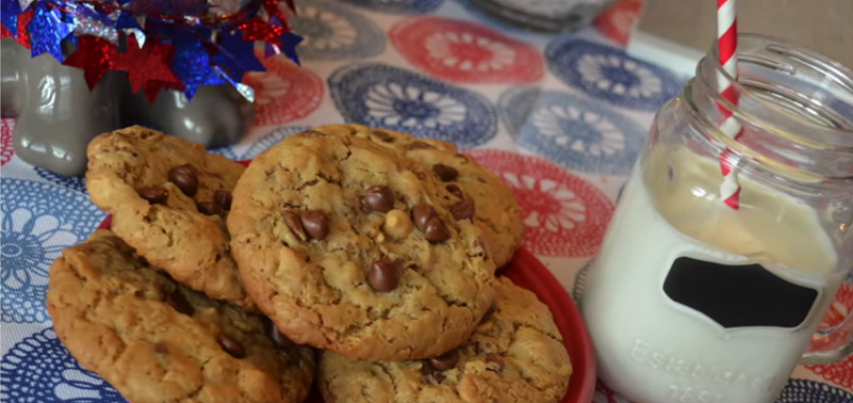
width of the cookie on plate near 358,251 in scene: 0.092 meters
width of the red star ornament near 147,64 in scene: 0.028 meters
the black chalkboard label on jar range from camera: 0.399 meters
real length of the black chalkboard label on jar: 0.050 meters
